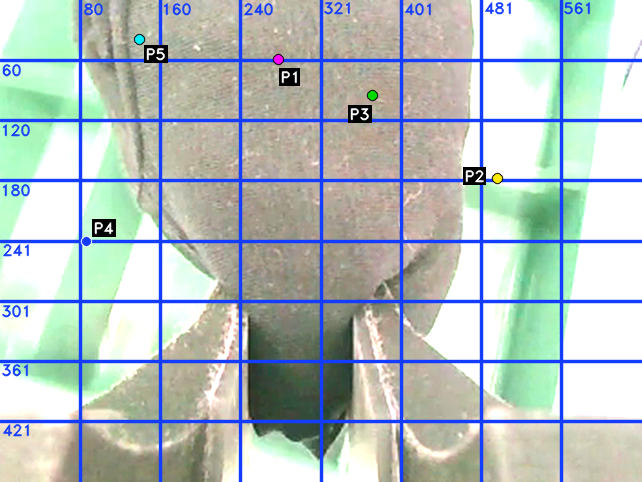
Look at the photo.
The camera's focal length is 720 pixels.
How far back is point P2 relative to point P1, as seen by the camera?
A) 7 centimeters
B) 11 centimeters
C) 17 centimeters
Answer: C) 17 centimeters
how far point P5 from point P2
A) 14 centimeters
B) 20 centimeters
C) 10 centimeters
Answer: B) 20 centimeters
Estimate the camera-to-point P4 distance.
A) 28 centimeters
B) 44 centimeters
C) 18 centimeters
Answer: A) 28 centimeters
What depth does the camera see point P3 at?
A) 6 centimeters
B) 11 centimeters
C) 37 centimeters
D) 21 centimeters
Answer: B) 11 centimeters
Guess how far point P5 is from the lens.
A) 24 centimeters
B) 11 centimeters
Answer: B) 11 centimeters
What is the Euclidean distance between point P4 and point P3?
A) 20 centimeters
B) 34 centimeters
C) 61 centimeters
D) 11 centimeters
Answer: A) 20 centimeters
